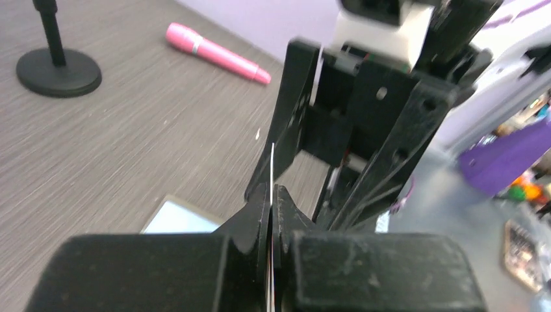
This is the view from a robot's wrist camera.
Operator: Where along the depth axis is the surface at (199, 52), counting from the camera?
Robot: Its depth is about 59.6 cm.
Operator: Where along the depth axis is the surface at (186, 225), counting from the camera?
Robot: Its depth is about 36.6 cm.
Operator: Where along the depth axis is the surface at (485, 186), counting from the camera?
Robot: Its depth is about 68.8 cm.
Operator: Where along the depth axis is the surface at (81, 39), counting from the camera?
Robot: Its depth is about 52.1 cm.
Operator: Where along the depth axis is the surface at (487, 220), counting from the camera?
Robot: Its depth is about 62.7 cm.
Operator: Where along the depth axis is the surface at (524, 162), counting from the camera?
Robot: Its depth is about 62.9 cm.
